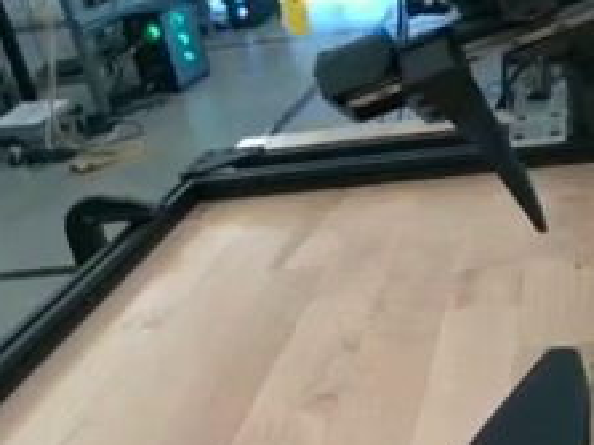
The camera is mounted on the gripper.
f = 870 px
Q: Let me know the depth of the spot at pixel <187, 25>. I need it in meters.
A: Close to 5.025 m.
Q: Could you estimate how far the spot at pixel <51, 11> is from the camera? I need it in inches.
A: Approximately 185.9 in.
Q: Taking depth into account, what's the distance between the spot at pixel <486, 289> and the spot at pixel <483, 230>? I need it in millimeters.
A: Close to 88 mm.
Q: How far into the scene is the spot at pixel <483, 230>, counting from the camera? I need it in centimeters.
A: About 61.5 cm.
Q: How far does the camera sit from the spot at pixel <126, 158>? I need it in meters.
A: About 4.209 m.
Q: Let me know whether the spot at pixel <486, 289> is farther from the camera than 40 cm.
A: Yes.
